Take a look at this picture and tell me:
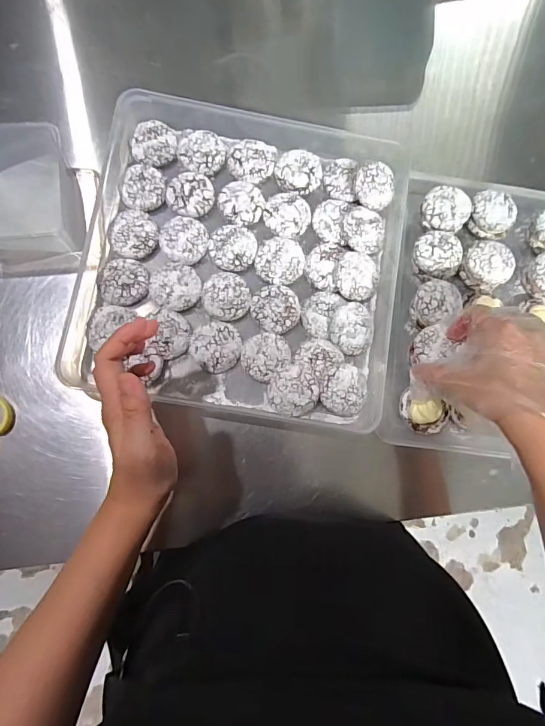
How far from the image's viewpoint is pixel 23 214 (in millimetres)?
420

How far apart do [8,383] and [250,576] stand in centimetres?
29.1

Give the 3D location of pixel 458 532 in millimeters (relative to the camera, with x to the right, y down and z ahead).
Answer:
(529, 484, 1201)

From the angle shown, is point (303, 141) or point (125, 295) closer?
point (125, 295)

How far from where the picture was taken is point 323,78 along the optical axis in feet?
1.94

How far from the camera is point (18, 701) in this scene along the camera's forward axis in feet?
0.81

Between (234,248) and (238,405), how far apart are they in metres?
0.16

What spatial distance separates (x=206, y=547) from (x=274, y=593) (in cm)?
7.3

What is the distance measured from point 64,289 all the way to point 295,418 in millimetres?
264

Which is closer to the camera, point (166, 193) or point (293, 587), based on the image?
point (293, 587)

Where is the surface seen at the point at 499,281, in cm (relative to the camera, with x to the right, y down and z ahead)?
(23.4, -8.4, 43.2)

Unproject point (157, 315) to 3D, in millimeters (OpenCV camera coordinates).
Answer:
(-111, -46, 403)

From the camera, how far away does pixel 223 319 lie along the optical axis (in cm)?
41.5

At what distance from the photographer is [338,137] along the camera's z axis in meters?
0.44

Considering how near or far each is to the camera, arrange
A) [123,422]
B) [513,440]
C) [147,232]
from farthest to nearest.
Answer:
[147,232], [513,440], [123,422]

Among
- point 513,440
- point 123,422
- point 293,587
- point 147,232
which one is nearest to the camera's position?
point 123,422

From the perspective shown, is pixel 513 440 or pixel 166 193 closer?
pixel 513 440

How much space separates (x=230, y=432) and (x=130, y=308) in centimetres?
15.7

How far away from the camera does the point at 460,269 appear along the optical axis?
441 mm

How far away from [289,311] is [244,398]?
97mm

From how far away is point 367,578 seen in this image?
381 mm

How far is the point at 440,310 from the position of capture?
41.5cm

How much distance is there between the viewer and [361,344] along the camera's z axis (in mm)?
418
